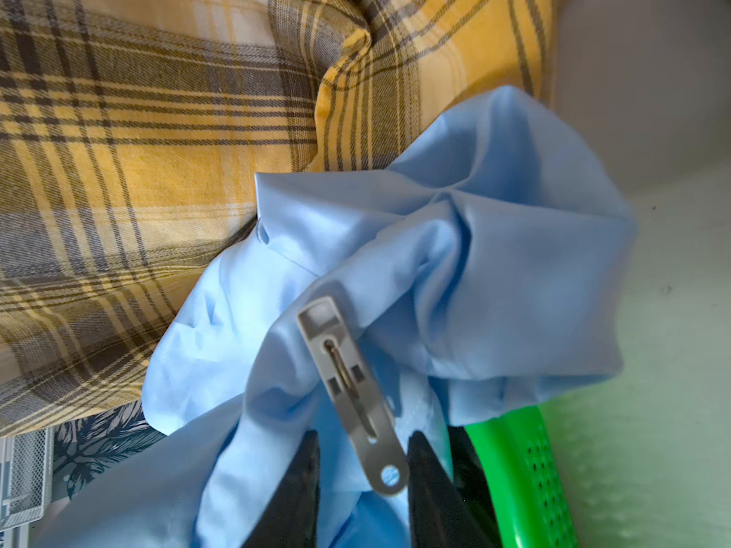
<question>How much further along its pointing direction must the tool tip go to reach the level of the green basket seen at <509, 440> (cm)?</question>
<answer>1.1 cm.</answer>
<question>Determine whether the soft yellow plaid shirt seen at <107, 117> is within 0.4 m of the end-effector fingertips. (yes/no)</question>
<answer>Yes.</answer>
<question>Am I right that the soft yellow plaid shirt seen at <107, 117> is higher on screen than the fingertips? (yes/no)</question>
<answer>Yes.</answer>
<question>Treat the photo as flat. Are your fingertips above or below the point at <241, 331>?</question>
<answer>Below.</answer>
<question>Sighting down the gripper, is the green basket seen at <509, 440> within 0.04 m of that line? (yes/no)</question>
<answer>No.</answer>
